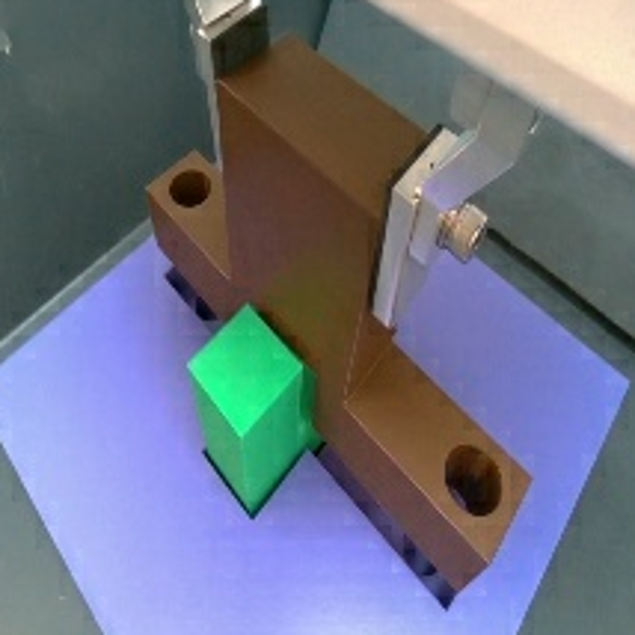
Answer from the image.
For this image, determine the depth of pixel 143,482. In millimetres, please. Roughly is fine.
199
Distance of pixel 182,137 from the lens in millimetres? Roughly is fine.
345
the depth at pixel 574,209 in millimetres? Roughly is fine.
323
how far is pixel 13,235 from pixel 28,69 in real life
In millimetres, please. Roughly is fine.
75
